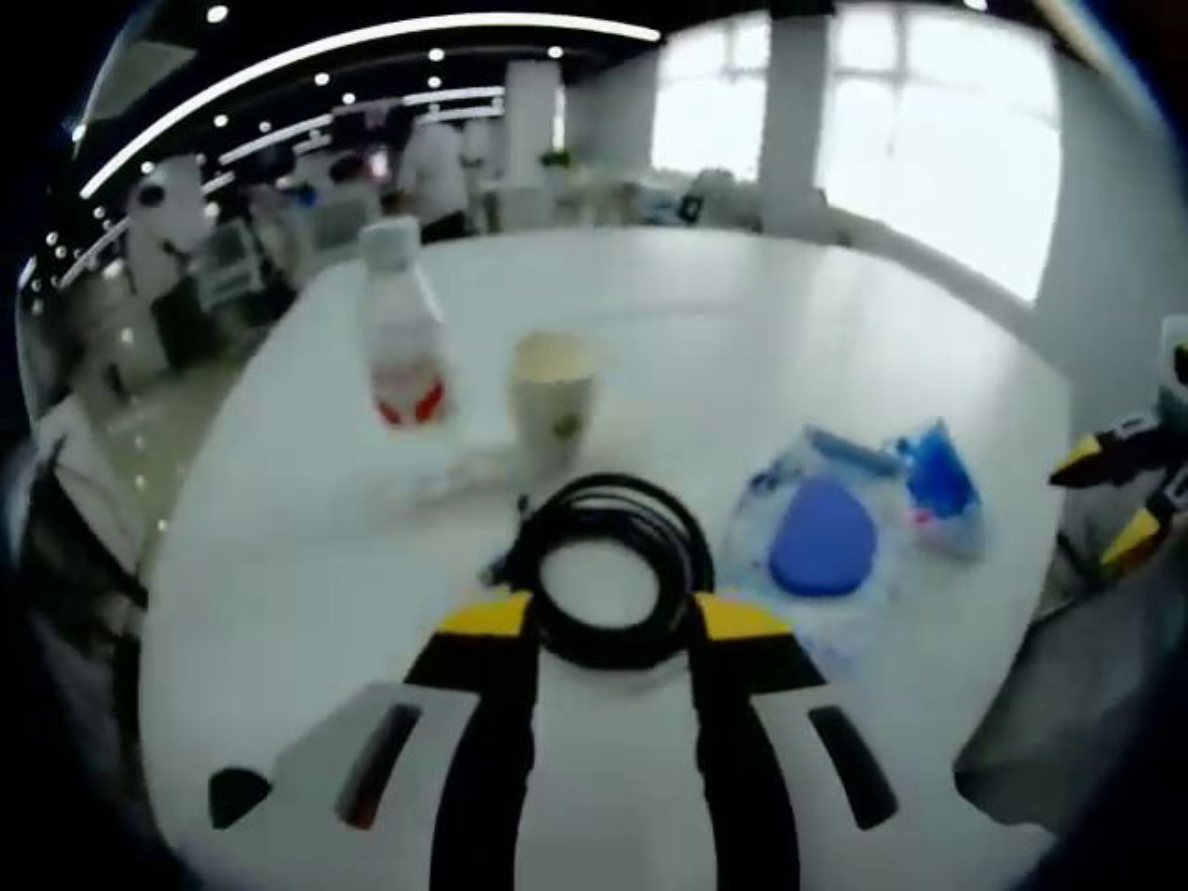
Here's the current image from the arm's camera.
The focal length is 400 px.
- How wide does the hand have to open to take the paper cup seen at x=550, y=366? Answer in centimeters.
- ~5.0cm
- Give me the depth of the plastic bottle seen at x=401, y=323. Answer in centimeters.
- ~17.9cm
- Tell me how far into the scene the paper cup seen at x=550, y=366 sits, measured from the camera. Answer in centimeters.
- ~25.1cm
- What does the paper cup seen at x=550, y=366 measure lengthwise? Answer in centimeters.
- ~10.0cm
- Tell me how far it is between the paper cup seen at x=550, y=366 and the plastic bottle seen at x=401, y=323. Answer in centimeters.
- ~10.1cm
